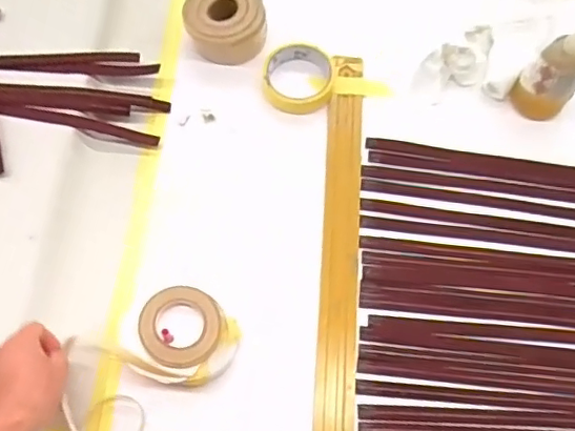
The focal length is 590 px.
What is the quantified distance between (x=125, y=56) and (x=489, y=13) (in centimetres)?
47.7

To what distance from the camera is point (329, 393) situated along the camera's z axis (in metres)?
0.608

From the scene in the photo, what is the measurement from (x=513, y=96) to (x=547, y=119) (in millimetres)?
51

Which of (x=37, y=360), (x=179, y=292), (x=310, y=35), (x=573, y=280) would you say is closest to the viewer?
(x=37, y=360)

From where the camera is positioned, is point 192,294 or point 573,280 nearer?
point 192,294

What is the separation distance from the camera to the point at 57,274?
646mm

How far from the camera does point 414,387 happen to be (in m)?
0.623

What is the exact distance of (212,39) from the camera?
722mm

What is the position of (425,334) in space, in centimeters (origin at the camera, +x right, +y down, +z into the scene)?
(15.1, 13.1, 65.1)

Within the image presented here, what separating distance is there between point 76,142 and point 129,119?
0.229 feet

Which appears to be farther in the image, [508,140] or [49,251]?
[508,140]

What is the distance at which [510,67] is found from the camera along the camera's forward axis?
2.526ft

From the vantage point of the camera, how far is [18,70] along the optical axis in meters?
0.713

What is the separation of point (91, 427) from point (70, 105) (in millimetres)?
365

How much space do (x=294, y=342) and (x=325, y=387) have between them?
0.058m

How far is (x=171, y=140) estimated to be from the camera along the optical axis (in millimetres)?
716

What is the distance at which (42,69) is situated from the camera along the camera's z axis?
716 mm

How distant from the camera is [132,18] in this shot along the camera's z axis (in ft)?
2.538

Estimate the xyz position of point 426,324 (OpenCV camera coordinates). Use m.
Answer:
(0.154, 0.121, 0.656)

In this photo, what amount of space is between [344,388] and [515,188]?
35.2 cm

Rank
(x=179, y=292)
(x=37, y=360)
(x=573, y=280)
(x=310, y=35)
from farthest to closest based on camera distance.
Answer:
(x=310, y=35) > (x=573, y=280) > (x=179, y=292) > (x=37, y=360)

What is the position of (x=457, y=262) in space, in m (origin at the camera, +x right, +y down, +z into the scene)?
(0.202, 0.055, 0.701)
